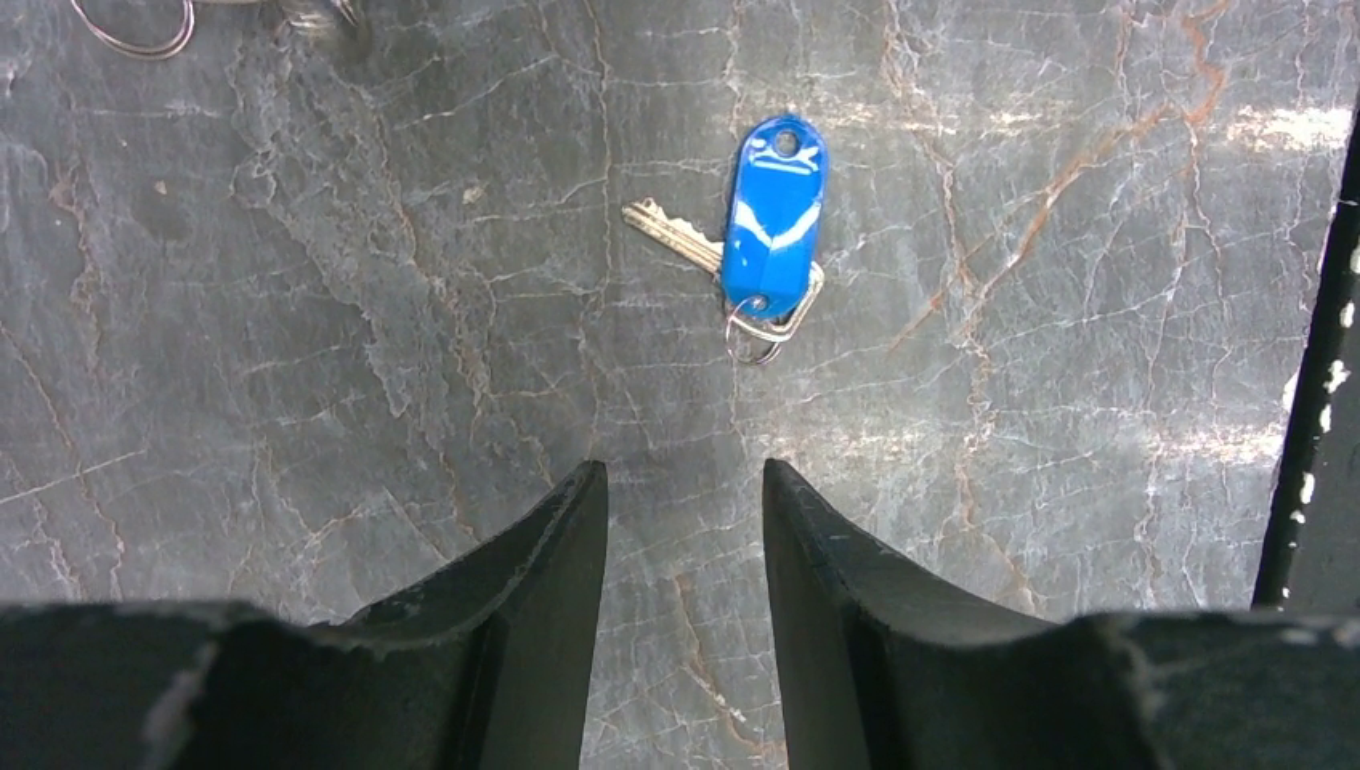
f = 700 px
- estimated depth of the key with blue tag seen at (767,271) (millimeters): 171
